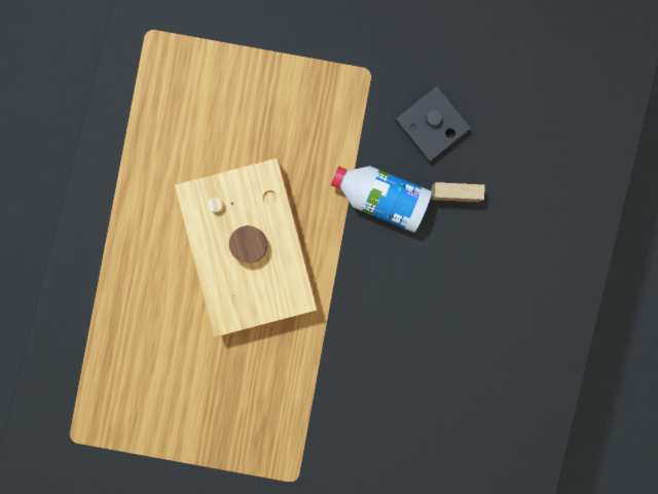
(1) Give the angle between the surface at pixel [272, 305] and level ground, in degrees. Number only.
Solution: 0
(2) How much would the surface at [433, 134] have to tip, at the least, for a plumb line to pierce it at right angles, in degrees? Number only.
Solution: 0
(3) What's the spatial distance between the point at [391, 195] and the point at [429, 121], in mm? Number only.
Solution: 123
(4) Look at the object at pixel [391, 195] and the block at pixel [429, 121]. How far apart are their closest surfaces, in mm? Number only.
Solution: 42
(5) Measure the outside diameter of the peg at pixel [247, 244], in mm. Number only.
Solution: 50
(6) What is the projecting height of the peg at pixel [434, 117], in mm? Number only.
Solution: 16
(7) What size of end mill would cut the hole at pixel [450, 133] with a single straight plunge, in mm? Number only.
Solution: 15
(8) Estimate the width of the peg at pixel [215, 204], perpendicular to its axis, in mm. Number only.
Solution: 20
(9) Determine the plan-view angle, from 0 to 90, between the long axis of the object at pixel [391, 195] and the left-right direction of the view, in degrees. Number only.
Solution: 22
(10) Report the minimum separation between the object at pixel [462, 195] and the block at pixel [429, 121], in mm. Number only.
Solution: 33
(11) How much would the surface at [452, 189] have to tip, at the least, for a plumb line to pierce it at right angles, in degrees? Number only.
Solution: 0
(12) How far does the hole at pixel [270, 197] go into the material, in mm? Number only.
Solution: 7
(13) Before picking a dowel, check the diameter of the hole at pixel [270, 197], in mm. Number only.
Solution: 20
